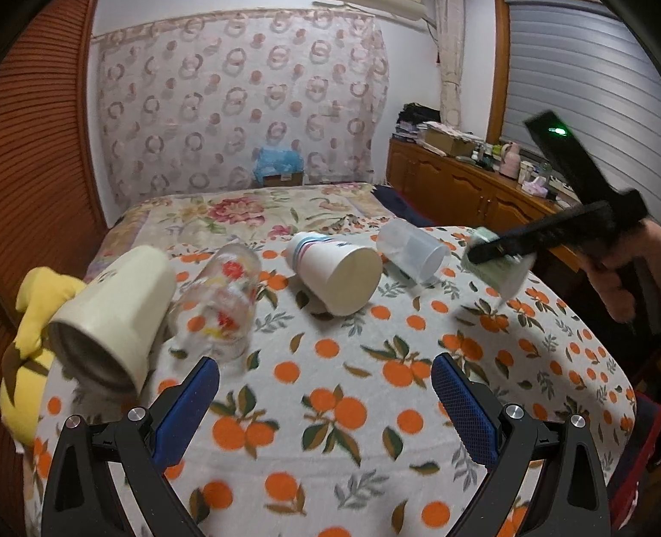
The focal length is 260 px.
estimated depth of the spot at pixel (480, 157) (m): 1.6
the orange-print tablecloth near (368, 403) depth (m): 0.2
the spot at pixel (270, 118) range from camera (m): 1.8
the spot at pixel (249, 88) depth estimate (m): 1.6
measured depth of the spot at pixel (189, 221) (m): 1.0
sensor-to-spot at pixel (468, 141) distance (m): 1.5
